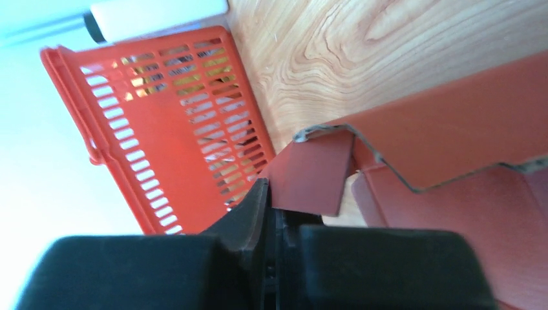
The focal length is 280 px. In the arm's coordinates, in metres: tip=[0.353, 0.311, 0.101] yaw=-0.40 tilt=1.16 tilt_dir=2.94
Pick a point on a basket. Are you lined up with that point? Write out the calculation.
Basket: at (156, 95)
Spot straight below the gripper: (391, 132)
Error right in the image ~ -0.252 m
Error up in the image ~ -0.158 m, after correcting for the viewing angle (in raw pixels, the point is above the landing spot)
Image right, in the arm's axes = (cos(yaw), sin(yaw)) = (cos(-0.40), sin(-0.40)) = (0.921, -0.389)
Image up, in the arm's axes = (-sin(yaw), cos(yaw)) = (0.389, 0.921)
Move = error right * image right + error up * image up = -0.252 * (0.921, -0.389) + (-0.158) * (0.389, 0.921) = (-0.294, -0.047) m
Goal = tip + move = (0.353, 0.311) + (-0.294, -0.047) = (0.059, 0.264) m
Distance to move = sqrt((-0.294)**2 + (-0.047)**2) = 0.298 m
Lined up (within 0.02 m)? 0.298 >= 0.02, so no
